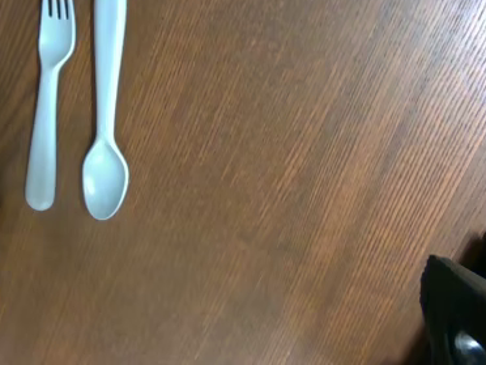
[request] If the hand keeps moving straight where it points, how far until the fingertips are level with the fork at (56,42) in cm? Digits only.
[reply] 21.3
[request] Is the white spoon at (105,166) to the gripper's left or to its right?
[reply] left
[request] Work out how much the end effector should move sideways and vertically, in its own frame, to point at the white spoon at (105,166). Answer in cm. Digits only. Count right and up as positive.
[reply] (-6.4, -7.6)
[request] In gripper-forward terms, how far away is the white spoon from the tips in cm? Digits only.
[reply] 18.5
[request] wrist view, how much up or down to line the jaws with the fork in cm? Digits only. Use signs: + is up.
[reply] 0.4
